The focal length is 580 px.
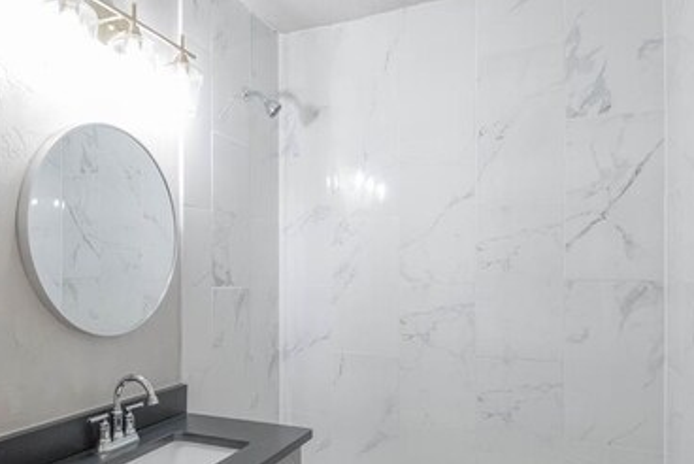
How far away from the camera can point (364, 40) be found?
269 centimetres

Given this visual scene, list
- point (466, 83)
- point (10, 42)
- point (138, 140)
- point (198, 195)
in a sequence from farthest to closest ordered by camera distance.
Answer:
1. point (466, 83)
2. point (198, 195)
3. point (138, 140)
4. point (10, 42)

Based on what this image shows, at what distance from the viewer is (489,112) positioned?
2.49 meters

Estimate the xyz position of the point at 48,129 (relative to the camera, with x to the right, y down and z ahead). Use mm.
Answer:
(-788, -273, 1449)

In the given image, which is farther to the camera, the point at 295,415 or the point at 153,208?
the point at 295,415

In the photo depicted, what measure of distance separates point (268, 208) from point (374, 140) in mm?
552

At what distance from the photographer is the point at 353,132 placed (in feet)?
8.79

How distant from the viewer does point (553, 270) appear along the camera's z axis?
2.39 m

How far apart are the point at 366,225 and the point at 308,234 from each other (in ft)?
0.91

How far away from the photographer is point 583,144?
2.39 m

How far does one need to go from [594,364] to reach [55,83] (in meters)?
2.08

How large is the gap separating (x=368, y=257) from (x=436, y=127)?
612 mm

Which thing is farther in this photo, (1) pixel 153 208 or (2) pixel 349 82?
(2) pixel 349 82

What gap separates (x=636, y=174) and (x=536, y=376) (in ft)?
2.69

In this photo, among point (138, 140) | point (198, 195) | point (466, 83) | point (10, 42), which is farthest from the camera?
point (466, 83)

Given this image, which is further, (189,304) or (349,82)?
(349,82)

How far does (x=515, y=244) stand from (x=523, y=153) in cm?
35

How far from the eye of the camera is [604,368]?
7.57 ft

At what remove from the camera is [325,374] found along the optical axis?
8.66ft

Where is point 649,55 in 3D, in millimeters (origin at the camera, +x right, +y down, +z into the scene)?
(1050, -620, 2337)

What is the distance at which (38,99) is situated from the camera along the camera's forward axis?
142 cm

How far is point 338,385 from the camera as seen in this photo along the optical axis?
8.58 feet

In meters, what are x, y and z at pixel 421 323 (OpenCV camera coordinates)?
(0.30, 0.39, 2.52)
